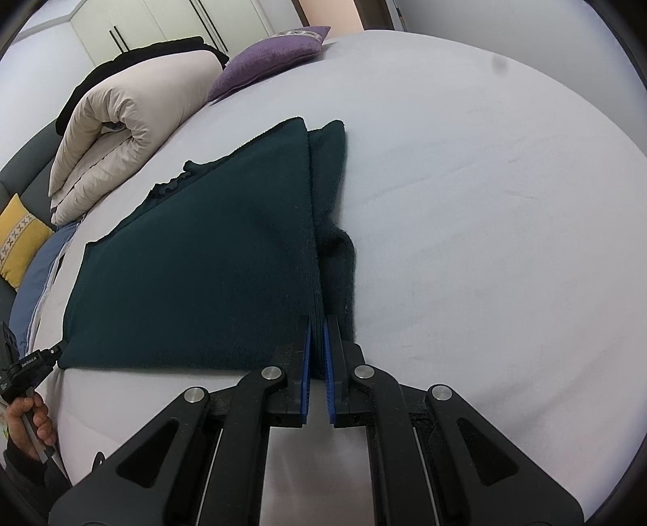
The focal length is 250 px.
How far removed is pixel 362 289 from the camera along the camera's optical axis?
121mm

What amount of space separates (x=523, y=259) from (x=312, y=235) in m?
0.117

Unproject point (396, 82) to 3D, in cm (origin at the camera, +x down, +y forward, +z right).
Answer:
(-22.3, 23.5, 9.6)

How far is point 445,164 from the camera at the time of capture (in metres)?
0.142

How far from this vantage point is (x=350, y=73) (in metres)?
0.316

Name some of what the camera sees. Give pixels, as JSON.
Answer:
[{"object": "yellow cushion", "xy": [15, 239]}, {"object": "blue pillow", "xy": [36, 283]}]

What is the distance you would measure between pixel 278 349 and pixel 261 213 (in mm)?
110

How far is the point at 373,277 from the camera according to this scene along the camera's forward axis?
0.399 ft

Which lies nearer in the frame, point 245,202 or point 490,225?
point 490,225

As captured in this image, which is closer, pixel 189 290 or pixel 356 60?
pixel 189 290

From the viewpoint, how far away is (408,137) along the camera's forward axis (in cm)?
16.8

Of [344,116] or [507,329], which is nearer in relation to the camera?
[507,329]

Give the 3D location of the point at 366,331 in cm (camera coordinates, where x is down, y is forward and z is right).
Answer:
(3.1, 10.9, 2.2)

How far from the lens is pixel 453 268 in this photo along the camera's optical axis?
4.20 inches

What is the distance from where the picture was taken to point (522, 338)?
0.251 feet

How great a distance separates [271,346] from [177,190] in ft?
0.859

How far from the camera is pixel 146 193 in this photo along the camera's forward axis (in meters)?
0.351

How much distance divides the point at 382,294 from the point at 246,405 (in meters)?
0.079
